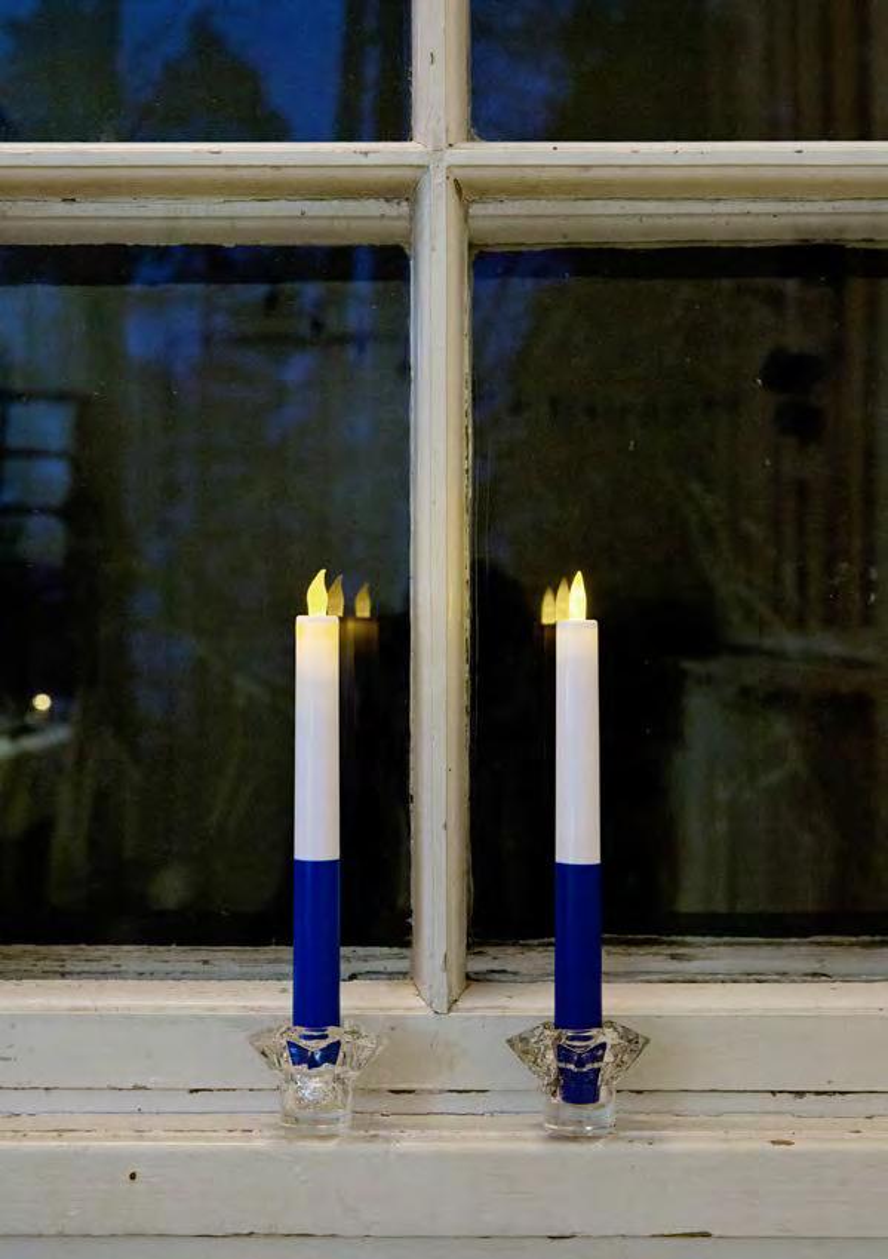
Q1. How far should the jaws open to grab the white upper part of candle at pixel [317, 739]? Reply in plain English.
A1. I'd estimate 2.0cm.

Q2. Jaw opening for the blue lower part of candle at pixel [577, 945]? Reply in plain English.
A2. Somewhere near 2.3cm.

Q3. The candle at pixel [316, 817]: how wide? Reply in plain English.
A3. About 2.2cm.

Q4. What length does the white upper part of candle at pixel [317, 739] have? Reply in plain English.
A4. Somewhere around 11.8cm.

